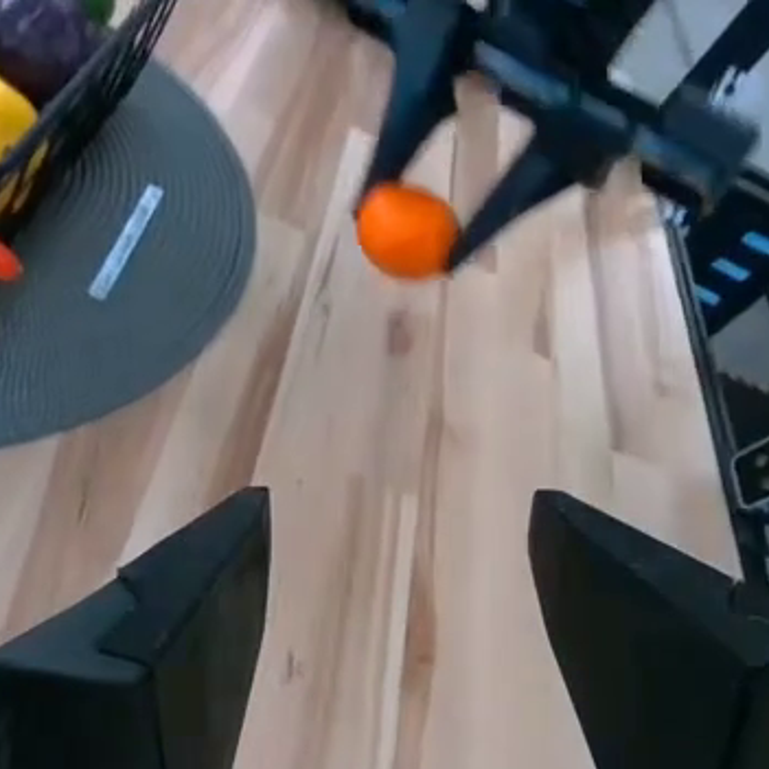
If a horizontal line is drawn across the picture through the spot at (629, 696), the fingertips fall above it.
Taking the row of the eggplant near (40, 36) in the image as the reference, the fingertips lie below it.
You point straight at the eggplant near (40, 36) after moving 6 inches to the left and 4 inches up.
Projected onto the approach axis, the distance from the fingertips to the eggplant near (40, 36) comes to 10 inches.
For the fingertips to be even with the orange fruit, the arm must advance 8 inches.
